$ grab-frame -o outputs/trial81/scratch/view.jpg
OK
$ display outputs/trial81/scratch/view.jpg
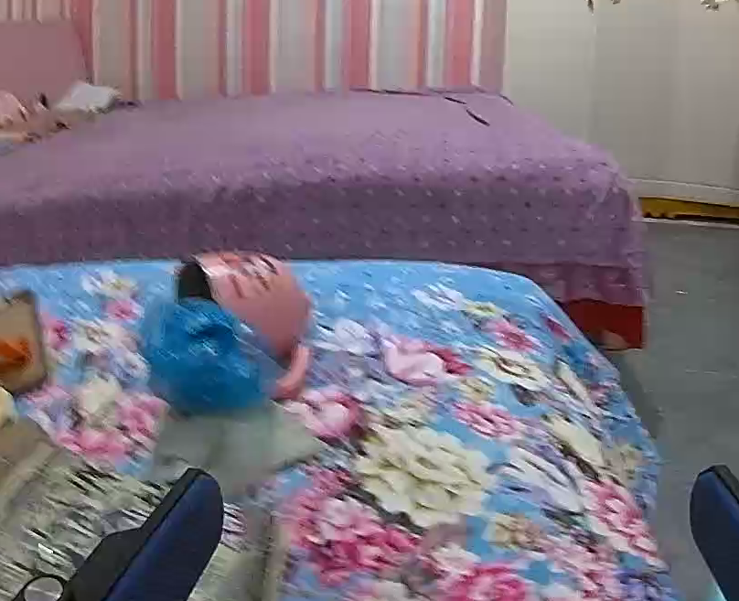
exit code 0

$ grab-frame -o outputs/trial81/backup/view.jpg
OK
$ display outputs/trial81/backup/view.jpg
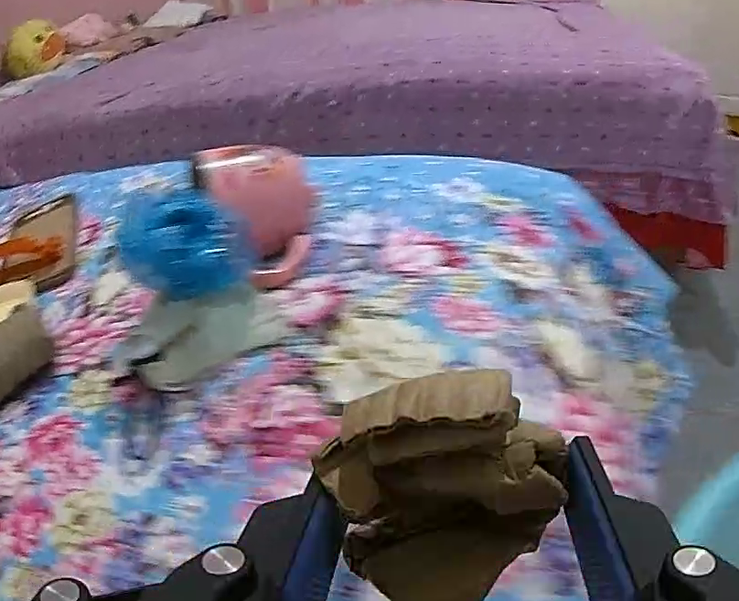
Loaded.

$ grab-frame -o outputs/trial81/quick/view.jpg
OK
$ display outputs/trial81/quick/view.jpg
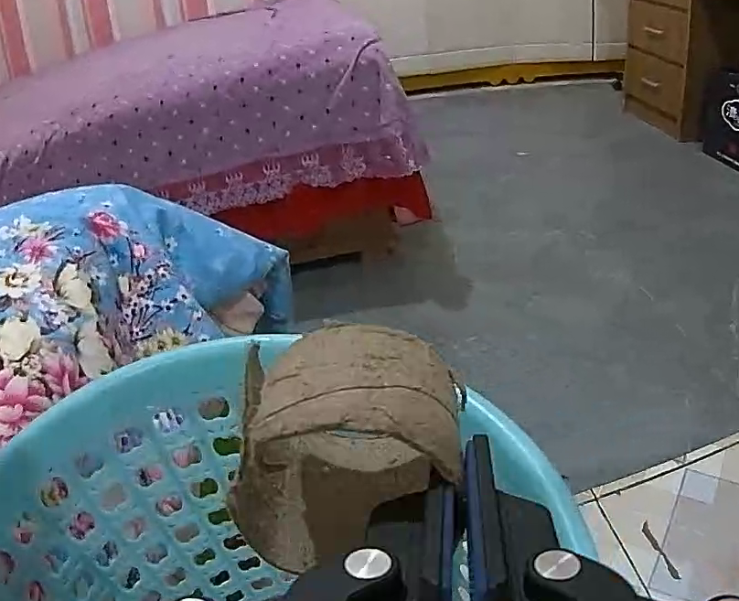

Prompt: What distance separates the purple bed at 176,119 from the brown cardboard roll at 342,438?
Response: About 996 mm, straight-line.

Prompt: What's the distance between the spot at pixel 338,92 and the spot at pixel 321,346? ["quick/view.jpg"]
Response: 929 mm or so.

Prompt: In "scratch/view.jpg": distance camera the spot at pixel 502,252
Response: 1026 mm or so.

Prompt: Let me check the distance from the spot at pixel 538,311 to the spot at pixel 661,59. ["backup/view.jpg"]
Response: About 918 mm, straight-line.

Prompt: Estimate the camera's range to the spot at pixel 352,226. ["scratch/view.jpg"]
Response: Approximately 1026 mm.

